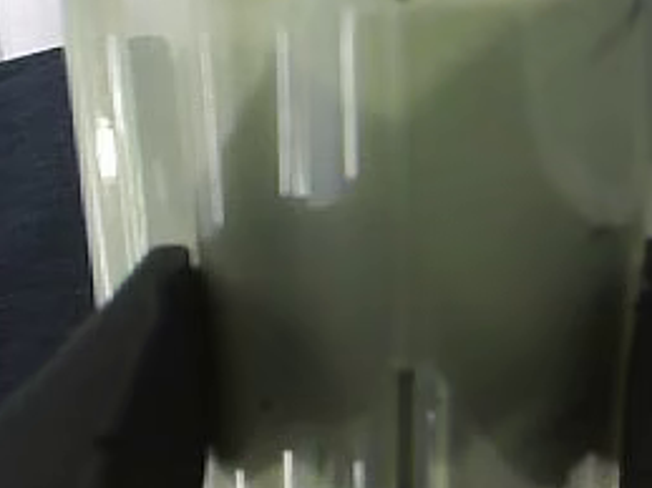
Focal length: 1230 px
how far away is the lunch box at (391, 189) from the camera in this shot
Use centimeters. 8.8 cm.
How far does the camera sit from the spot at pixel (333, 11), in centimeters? The depth is 8.6 cm.
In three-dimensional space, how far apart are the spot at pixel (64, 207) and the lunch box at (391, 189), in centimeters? The distance is about 33.4 cm.
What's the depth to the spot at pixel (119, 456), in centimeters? Around 8.8 cm.
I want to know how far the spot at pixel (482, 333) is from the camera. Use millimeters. It's about 95 mm away.
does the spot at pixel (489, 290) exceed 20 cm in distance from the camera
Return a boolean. False
